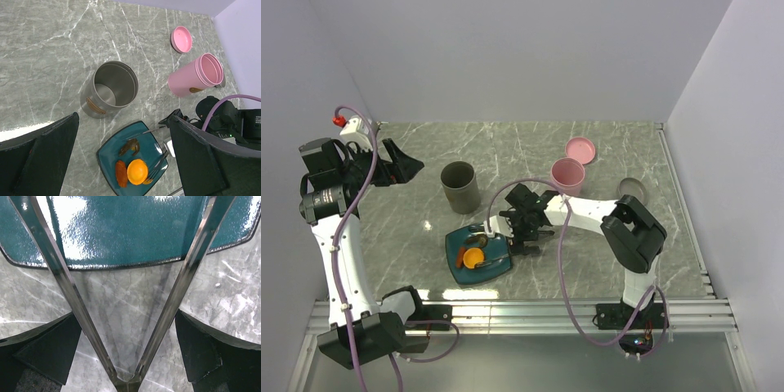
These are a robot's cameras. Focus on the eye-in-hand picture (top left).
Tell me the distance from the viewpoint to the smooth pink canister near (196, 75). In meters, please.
0.498 m
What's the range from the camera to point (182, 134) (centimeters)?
11.3 cm
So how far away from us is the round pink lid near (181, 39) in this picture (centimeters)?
69.9 cm
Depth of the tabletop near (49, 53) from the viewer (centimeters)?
44.6 cm
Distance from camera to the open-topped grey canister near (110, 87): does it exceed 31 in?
No
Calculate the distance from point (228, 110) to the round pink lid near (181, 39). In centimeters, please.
47.2 cm
